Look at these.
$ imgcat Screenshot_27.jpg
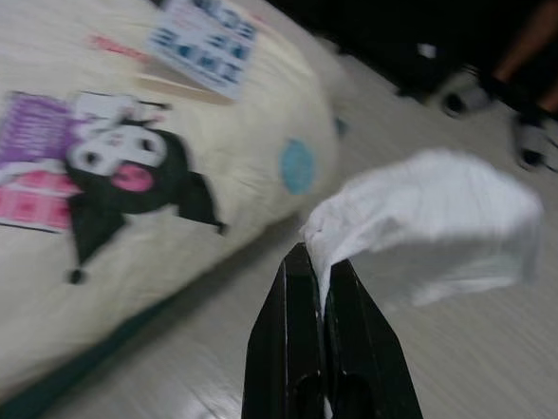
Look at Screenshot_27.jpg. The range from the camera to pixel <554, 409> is 91.6 cm.
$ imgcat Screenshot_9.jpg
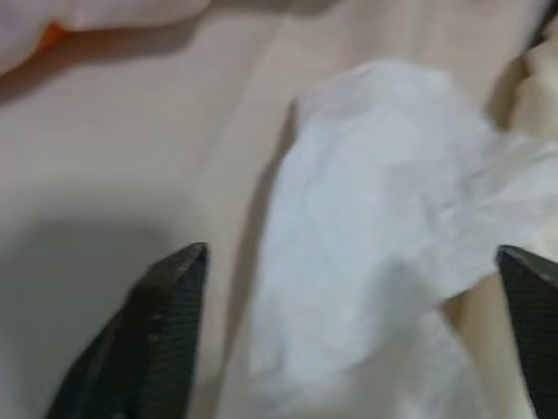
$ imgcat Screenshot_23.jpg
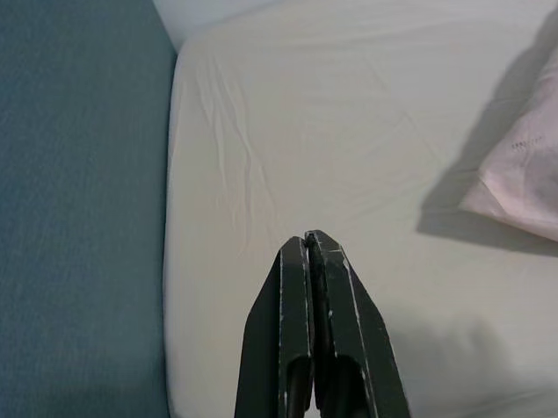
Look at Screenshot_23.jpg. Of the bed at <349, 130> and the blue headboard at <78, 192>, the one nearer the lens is the blue headboard.
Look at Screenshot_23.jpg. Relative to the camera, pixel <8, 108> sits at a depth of 31.4 cm.
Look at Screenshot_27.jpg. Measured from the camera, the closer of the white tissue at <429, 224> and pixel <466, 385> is the white tissue at <429, 224>.
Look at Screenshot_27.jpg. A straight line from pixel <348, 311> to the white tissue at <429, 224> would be 4.2 cm long.
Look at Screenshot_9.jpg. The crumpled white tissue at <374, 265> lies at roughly 15.5 cm from the camera.
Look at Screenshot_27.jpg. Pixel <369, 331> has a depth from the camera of 7.4 cm.
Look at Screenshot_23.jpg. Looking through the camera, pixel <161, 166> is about 60.8 cm away.
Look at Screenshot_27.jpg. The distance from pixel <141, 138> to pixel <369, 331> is 46.6 cm.
